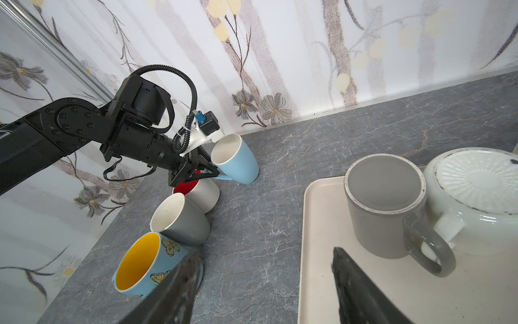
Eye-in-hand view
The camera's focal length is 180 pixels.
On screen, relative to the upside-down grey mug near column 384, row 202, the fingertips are lower.
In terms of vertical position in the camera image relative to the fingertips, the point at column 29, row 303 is further down.
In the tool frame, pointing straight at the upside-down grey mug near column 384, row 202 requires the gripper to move down.
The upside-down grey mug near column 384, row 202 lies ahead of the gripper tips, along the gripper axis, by 3.3 inches.
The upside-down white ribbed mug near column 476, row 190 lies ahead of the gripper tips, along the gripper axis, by 3.2 inches.
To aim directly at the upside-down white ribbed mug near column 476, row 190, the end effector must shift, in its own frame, down.
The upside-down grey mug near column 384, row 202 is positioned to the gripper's right.
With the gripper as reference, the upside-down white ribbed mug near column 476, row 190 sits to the right.
